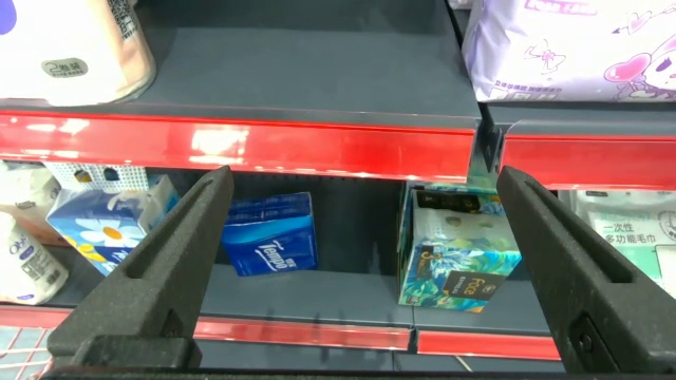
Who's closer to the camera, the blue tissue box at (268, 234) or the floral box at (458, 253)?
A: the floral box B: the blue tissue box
A
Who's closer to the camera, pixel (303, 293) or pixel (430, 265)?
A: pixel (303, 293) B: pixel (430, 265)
B
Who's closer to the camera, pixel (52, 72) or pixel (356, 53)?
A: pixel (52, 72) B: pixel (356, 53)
A
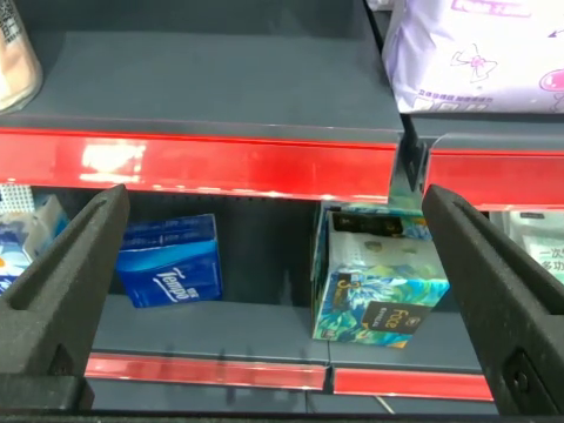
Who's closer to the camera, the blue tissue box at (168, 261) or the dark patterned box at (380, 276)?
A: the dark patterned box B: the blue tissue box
A
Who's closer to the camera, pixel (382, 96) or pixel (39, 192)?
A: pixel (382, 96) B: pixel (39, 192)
A
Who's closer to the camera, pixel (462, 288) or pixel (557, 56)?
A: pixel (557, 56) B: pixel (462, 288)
B
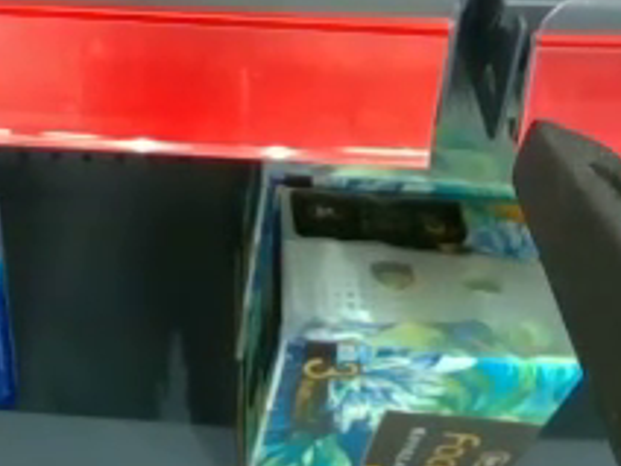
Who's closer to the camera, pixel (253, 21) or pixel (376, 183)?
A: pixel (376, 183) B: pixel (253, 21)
B
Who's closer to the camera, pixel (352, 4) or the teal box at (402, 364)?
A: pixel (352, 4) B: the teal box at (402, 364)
A
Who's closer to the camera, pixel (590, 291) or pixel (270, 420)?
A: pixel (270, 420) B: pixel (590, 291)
B
